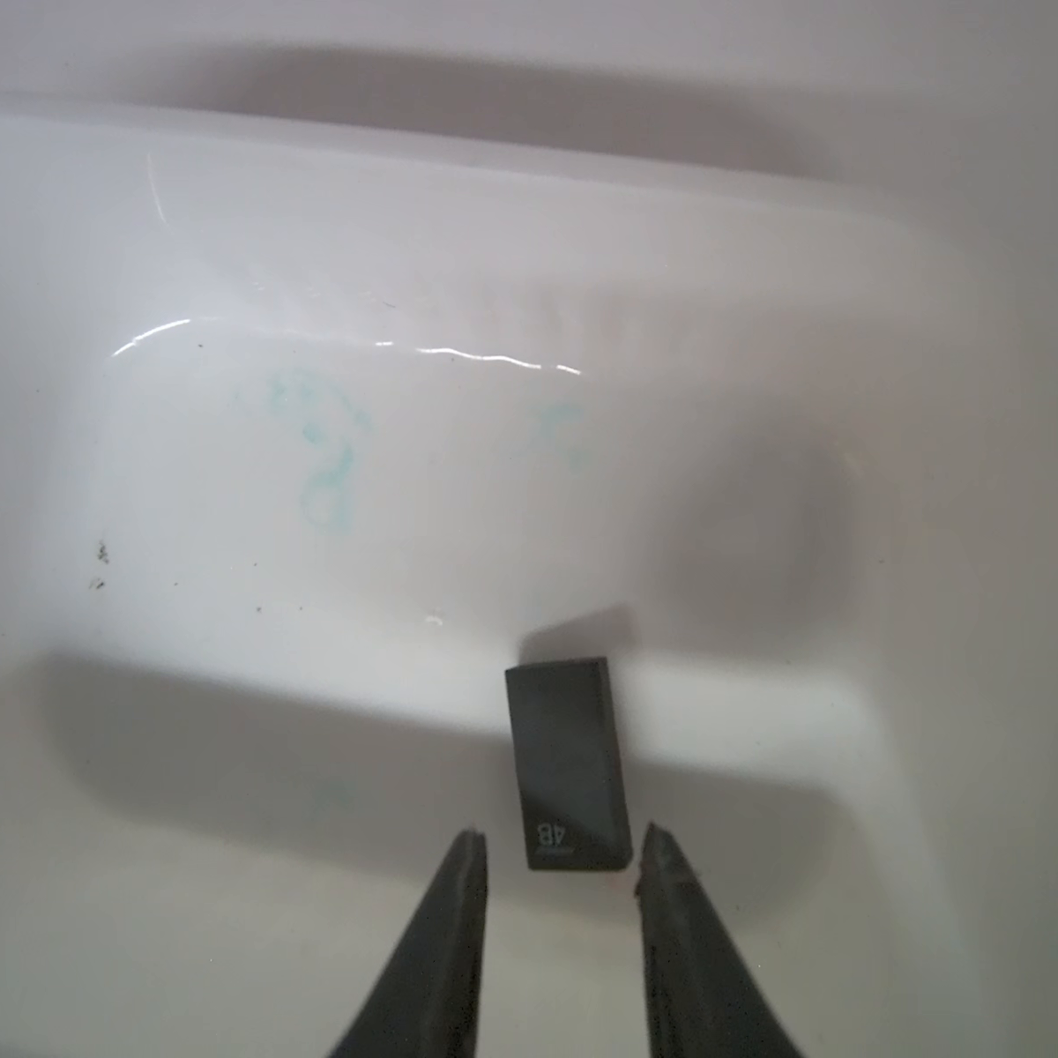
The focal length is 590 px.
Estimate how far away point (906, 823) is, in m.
0.150
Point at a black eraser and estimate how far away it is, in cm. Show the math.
Location: (558, 692)
Edge pixels: (517, 774), (620, 761)
Size in pixels = sqrt((620 - 517)^2 + (774 - 761)^2) = 104 px
Real size: about 2.5 cm
Depth = focal length * real size / size in pixels = 590 * 2.5 / 104 = 14.2 cm
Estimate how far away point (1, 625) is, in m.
0.154
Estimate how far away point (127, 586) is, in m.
0.164
